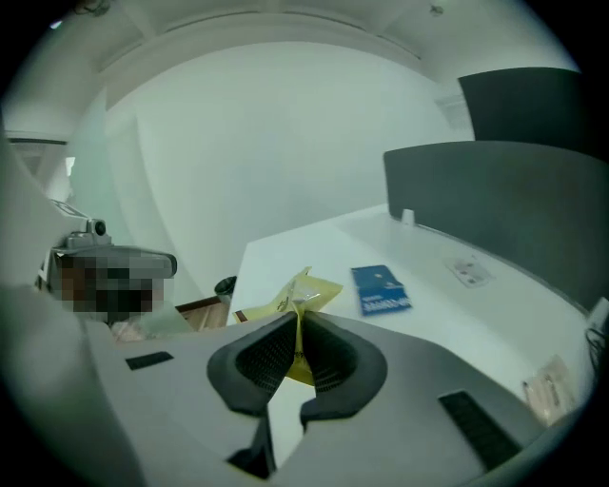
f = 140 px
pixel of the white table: 313,242
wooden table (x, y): No wooden table in view.
